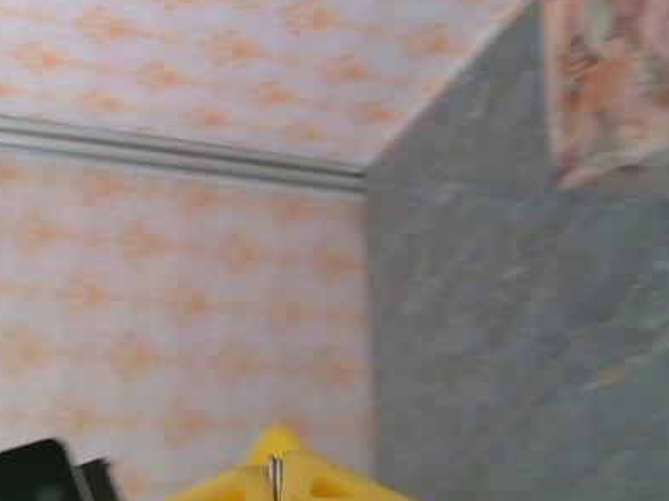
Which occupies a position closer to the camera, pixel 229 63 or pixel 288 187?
pixel 229 63

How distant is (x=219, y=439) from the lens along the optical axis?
2.511ft

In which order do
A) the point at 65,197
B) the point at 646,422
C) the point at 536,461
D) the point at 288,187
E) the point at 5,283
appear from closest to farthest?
the point at 646,422 < the point at 536,461 < the point at 5,283 < the point at 65,197 < the point at 288,187

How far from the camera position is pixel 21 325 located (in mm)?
726

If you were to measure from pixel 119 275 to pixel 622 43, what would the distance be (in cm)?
61.6

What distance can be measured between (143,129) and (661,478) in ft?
2.162

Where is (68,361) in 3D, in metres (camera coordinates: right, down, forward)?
(-0.303, 0.126, 0.733)

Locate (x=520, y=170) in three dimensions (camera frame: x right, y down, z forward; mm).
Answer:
(151, -66, 552)

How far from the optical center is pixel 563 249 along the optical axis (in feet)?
1.626

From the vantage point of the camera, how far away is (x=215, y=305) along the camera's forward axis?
0.813 metres

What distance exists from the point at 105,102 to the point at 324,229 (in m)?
0.327

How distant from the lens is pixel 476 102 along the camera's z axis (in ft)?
2.061

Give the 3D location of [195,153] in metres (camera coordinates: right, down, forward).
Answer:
(-0.179, -0.126, 0.840)

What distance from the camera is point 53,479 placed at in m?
0.224

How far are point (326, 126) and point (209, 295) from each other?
0.253 meters

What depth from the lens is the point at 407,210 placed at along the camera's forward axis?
0.744 m

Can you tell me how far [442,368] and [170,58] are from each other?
41.5 cm

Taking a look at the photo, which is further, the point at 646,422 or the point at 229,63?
the point at 229,63

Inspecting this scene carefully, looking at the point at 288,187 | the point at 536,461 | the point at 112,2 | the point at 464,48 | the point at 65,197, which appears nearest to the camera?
the point at 536,461

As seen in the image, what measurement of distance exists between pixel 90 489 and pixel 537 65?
46.4 cm

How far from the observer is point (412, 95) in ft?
2.422

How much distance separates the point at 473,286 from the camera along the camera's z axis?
0.602 meters
